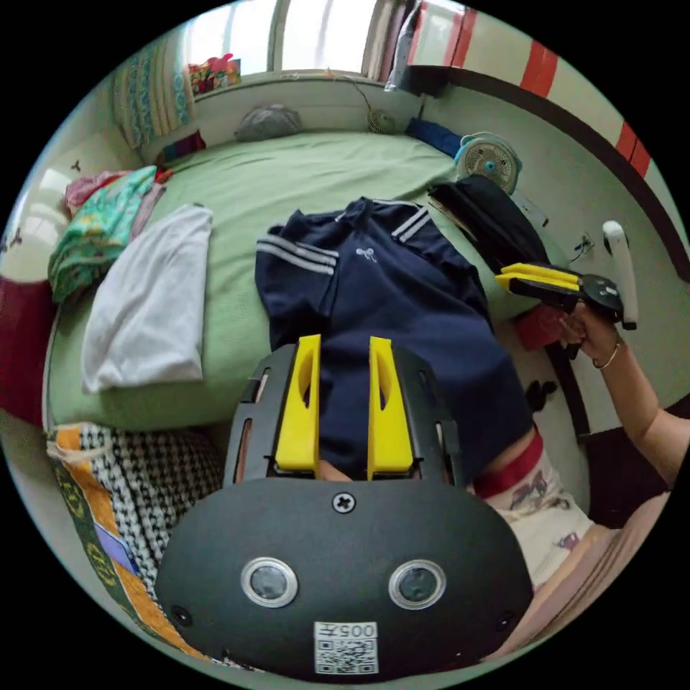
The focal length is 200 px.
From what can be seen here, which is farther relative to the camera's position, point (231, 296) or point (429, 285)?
point (429, 285)

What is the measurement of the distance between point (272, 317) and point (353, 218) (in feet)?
1.009

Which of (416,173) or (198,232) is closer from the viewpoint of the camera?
(198,232)

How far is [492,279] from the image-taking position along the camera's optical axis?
16.56 inches

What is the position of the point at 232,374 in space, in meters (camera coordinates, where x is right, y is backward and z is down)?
(-0.193, -0.301, 0.042)

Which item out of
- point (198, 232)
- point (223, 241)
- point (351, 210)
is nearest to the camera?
point (198, 232)

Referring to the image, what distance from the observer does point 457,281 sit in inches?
15.47

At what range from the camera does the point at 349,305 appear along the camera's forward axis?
1.139 feet

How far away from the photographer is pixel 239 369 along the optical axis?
305 mm

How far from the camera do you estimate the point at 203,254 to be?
314 millimetres

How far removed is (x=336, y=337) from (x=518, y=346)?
49.11 inches

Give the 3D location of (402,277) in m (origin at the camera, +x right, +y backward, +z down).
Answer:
(0.106, -0.374, -0.140)

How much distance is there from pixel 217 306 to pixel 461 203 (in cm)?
64.8

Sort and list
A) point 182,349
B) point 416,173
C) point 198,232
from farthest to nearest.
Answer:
point 416,173
point 198,232
point 182,349

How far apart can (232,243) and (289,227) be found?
134mm

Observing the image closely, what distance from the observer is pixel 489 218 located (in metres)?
0.385

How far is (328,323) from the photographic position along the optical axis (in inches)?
13.13

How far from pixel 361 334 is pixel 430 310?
5.81 inches

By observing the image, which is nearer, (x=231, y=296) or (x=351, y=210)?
(x=231, y=296)

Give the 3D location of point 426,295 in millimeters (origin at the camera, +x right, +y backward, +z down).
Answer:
(152, -369, -104)

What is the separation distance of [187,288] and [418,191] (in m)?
0.699

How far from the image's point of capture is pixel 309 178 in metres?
0.508

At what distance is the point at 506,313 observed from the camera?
46.5 cm
